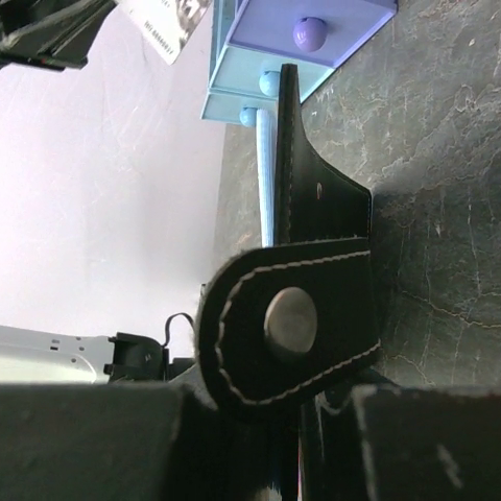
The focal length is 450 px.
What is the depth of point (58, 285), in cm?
81.4
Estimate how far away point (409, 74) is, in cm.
22.1
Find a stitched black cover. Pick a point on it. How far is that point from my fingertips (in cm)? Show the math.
Where the fingertips would meet: pixel (284, 303), depth ≈ 15.0 cm
Stitched black cover: pixel (259, 386), depth ≈ 6.3 cm
Forward = object depth − fingertip depth = 6.3 − 15.0 = -8.7 cm
Right of the fingertips ≈ -0.3 cm
Down from the fingertips ≈ 0.2 cm
Straight-line distance = √(forward² + right² + down²) = √((-8.7)² + (-0.3)² + 0.2²) = 8.7 cm
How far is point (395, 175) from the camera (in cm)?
22.7
